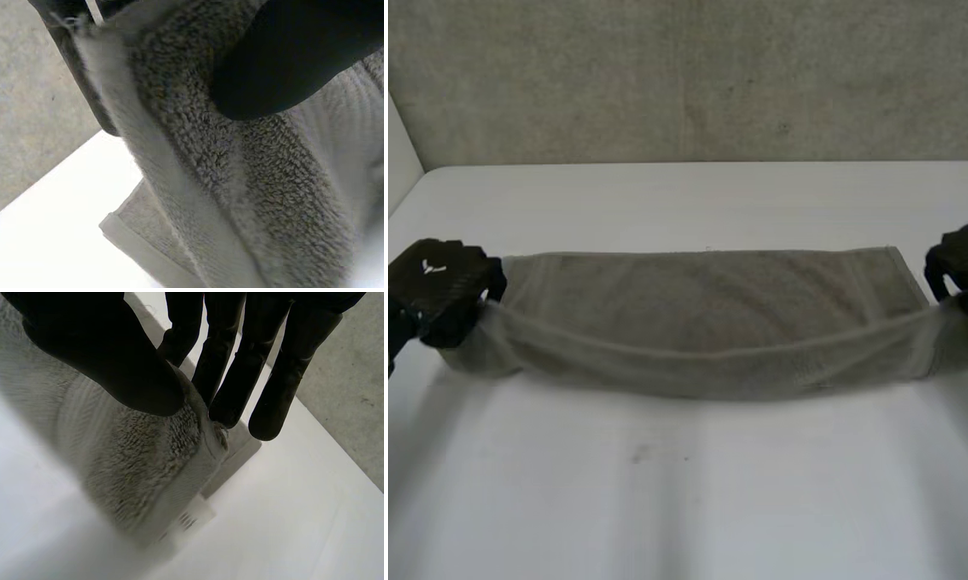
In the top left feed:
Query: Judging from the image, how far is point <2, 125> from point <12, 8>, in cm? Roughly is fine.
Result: About 19 cm
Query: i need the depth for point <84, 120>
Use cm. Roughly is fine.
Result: About 66 cm
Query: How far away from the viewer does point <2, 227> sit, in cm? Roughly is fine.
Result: About 56 cm
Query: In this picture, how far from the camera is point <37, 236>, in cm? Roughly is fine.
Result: About 49 cm
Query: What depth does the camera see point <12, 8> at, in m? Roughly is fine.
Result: About 0.57 m
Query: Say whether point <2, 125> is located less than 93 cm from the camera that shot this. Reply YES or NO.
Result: YES
